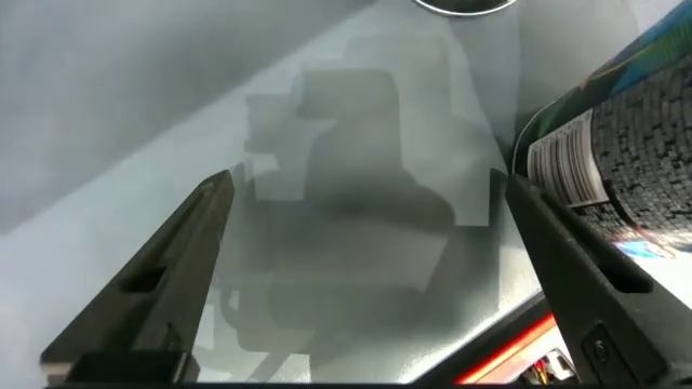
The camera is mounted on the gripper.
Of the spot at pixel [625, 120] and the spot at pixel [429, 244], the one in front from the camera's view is the spot at pixel [625, 120].
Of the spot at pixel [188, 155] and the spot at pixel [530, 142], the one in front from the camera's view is the spot at pixel [530, 142].
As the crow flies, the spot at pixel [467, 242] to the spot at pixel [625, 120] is 6.5cm.
